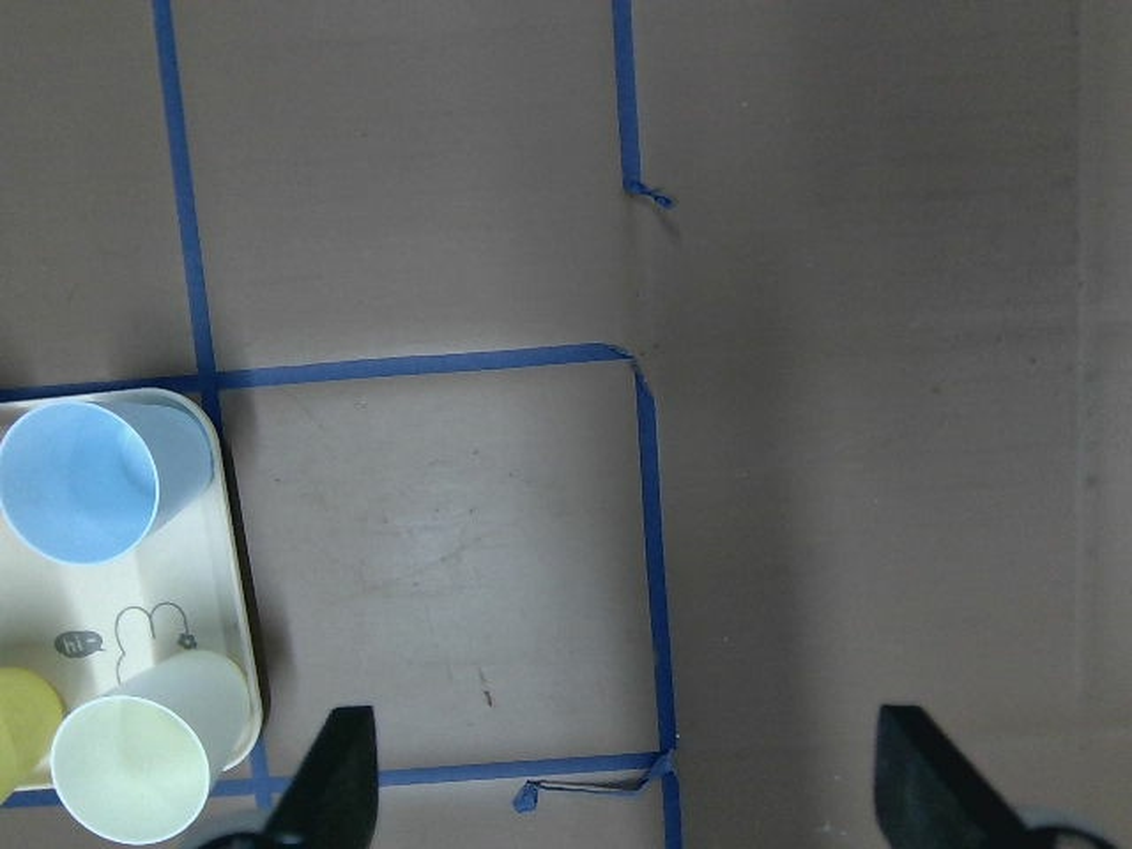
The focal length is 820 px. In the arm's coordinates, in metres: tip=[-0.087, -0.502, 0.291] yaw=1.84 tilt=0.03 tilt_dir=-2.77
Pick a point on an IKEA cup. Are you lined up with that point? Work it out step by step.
IKEA cup: pixel (29, 703)
Spot straight below the gripper: (599, 488)
Offset right in the image ~ -0.314 m
Offset up in the image ~ -0.109 m
Image right, in the arm's axes = (cos(yaw), sin(yaw)) = (cos(1.84), sin(1.84)) = (-0.266, 0.964)
Image up, in the arm's axes = (-sin(yaw), cos(yaw)) = (-0.964, -0.266)
Move = offset right * image right + offset up * image up = -0.314 * (-0.266, 0.964) + (-0.109) * (-0.964, -0.266) = (0.189, -0.274) m
Goal = tip + move = (-0.087, -0.502) + (0.189, -0.274) = (0.102, -0.776) m
Length of the move = sqrt(0.189**2 + (-0.274)**2) = 0.333 m
Lined up (within 0.02 m)? 0.333 >= 0.02, so no
